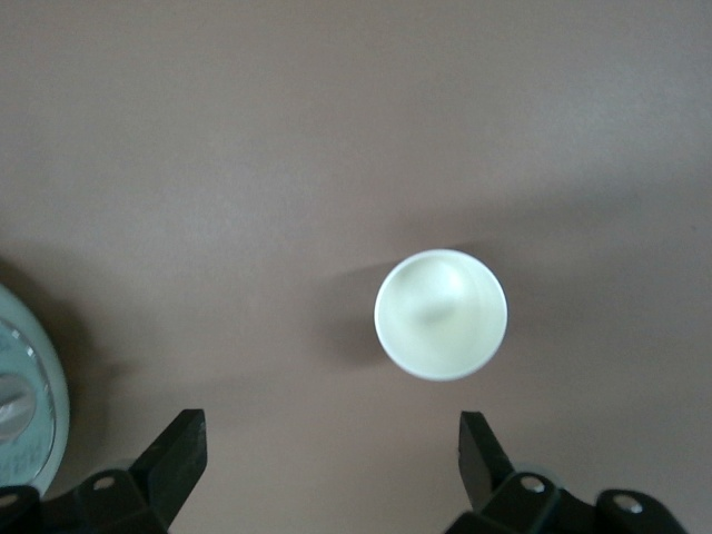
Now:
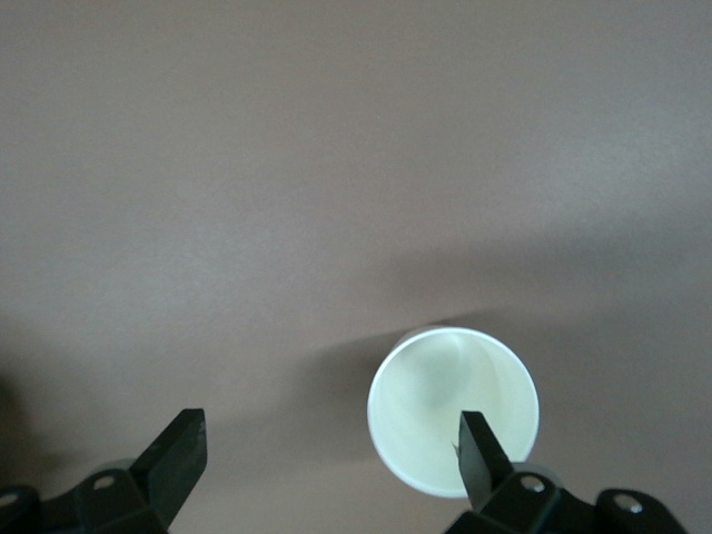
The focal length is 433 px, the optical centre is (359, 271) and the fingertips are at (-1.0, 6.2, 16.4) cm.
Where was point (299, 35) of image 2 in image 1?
out of view
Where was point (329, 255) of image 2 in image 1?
[340, 196]
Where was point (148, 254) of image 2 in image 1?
[185, 196]
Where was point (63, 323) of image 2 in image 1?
[115, 256]
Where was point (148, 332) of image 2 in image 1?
[188, 263]
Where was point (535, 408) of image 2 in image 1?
[506, 313]
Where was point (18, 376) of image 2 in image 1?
[79, 301]
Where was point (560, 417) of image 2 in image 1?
[532, 329]
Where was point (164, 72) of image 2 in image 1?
[191, 33]
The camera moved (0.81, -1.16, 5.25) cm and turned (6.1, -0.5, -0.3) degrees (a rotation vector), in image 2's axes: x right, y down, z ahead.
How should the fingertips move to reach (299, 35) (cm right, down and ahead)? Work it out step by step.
Match in image 1: out of view, so can't triangulate
Depth ≈ 27.7 cm
Right of the camera ≈ -3.9 cm
Down from the camera ≈ -15.3 cm
Offset = (right, down, depth) - fingertips = (-3.9, -15.3, 27.7) - (-1.0, 6.2, 16.4) = (-2.9, -21.5, 11.3) cm
Would the fingertips close on that exact spot? no
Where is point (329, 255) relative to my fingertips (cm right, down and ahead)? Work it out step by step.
Match in image 1: (340, 196)
Lens distortion: small
Without the rotation = (340, 196) rotated by (-6.1, 0.5, 0.3) degrees = (344, 243)
Parallax in x = 344 - 329 = 15 px
Pixels from centre = 344 - 359 = -15 px
Depth = (focal length · move right - pixels from centre · move ahead) / parallax = (433 · 0.81 - (-15) · 5.25) / 15 = (350.73 - (-78.75)) / 15 = 429.48 / 15 = 28.6 cm
Right of the camera = (x - centre x) · depth / focal length = (329 - 359) · 28.6 / 433 = -2.0 cm
Down from the camera = (y - centre y) · depth / focal length = (255 - 271) · 28.6 / 433 = -1.1 cm
Offset = (right, down, depth) - fingertips = (-2.0, -1.1, 28.6) - (-1.0, 6.2, 16.4) = (-1.0, -7.3, 12.2) cm
Would the fingertips close on that exact spot? no
